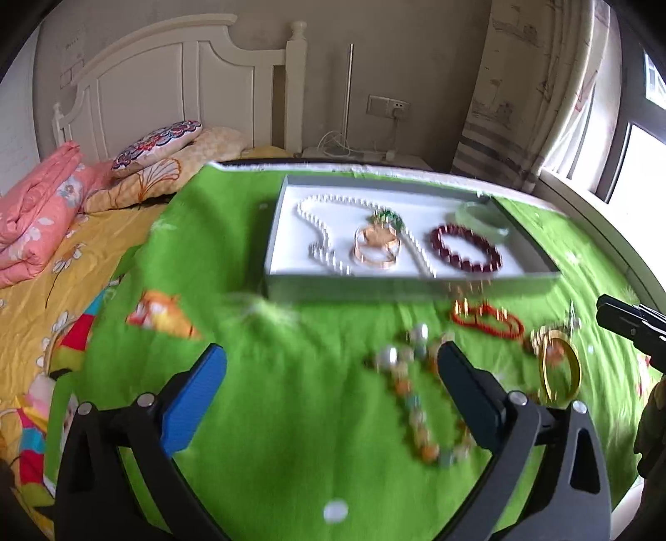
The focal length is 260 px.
The surface at 241,212 farther than the surface at 289,320 by?
A: 9.5 cm
B: 17.9 cm
C: 5.1 cm

A: 9.5 cm

The surface at 345,229 farther than the surface at 172,296 by?
A: 2.1 cm
B: 1.1 cm
C: 8.1 cm
D: 4.1 cm

C: 8.1 cm

The surface at 164,110 farther than the surface at 450,309 by?
A: 400.6 cm
B: 211.4 cm
C: 111.6 cm
D: 58.9 cm

D: 58.9 cm

